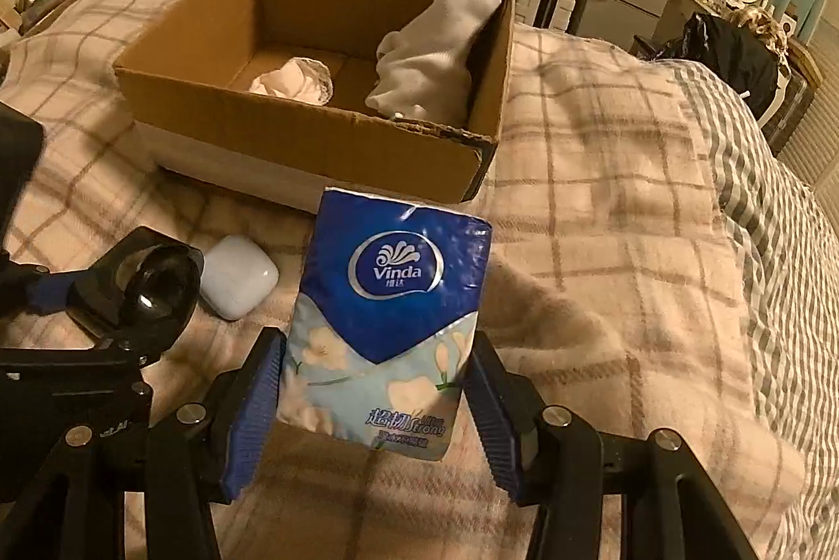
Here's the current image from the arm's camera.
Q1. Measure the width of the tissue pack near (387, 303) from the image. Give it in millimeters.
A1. 51 millimeters

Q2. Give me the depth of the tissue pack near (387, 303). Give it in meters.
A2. 0.109 meters

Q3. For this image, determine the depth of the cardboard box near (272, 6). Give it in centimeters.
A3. 31.8 centimeters

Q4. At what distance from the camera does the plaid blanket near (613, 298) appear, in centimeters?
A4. 17.9 centimeters

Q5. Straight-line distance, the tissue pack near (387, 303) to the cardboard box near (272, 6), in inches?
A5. 12.8 inches

